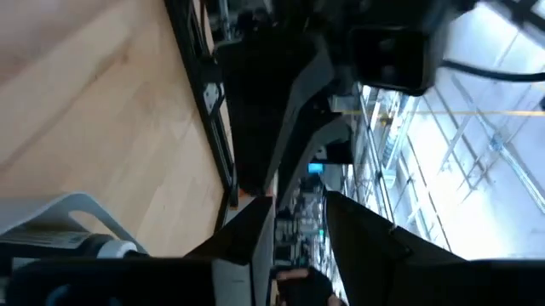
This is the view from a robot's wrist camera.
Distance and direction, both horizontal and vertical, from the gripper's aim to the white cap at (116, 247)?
12 centimetres to the left / 7 centimetres down
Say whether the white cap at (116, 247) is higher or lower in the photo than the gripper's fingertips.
Lower
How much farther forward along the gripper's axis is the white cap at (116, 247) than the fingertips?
Approx. 6 centimetres
